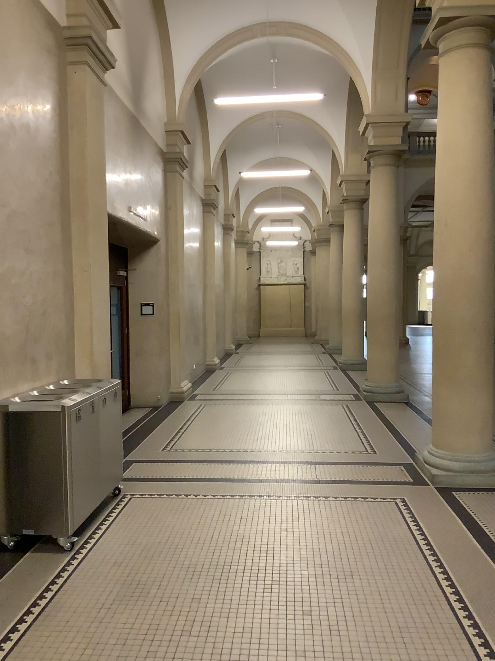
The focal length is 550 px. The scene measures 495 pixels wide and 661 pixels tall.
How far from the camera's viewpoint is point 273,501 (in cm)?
452

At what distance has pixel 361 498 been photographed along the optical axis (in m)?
4.53

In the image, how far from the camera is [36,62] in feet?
14.4

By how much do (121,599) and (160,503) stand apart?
1.42 meters

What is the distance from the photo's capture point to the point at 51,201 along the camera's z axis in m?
4.87

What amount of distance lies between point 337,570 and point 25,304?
2.97 metres

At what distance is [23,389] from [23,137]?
1.93 metres

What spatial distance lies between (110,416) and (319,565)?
77.8 inches

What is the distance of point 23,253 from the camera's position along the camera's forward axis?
13.9ft

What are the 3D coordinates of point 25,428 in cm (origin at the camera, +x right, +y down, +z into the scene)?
(-150, 71, 372)

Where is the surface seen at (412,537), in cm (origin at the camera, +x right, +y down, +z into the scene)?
(115, 147, 379)

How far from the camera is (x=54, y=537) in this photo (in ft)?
12.4

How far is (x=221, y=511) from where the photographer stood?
4.32 meters

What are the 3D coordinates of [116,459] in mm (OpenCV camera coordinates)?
(-1073, 1120, 4512)

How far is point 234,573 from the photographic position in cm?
334

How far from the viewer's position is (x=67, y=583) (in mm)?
3252
